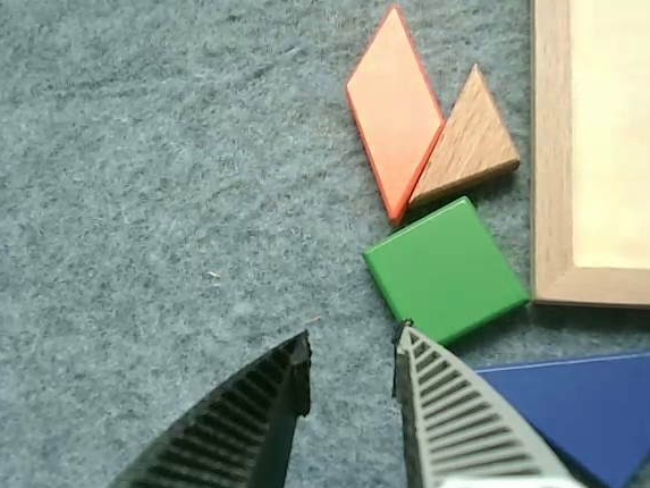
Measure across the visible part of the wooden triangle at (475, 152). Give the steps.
Physical size: about 2.3 cm
Edge pixels: (440, 136), (512, 170)
Size in pixels = sqrt((512 - 440)^2 + (170 - 136)^2) = 80 px
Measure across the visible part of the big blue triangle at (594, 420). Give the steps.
Physical size: about 3.1 cm
Edge pixels: (589, 357), (601, 484)
Size in pixels = sqrt((601 - 589)^2 + (484 - 357)^2) = 128 px
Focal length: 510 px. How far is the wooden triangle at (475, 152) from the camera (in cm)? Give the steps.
Distance from the camera = focal length * physical size / size in pixels = 510 * 2.3 / 80 = 14.7 cm
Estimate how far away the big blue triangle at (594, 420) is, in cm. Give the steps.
Distance from the camera = focal length * physical size / size in pixels = 510 * 3.1 / 128 = 12.4 cm
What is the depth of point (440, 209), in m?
0.150
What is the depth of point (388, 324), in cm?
15.5
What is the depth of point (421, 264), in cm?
14.7
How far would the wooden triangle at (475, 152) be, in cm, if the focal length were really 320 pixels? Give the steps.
Distance from the camera = focal length * physical size / size in pixels = 320 * 2.3 / 80 = 9.2 cm
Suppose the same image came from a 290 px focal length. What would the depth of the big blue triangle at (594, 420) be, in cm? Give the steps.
Distance from the camera = focal length * physical size / size in pixels = 290 * 3.1 / 128 = 7.0 cm
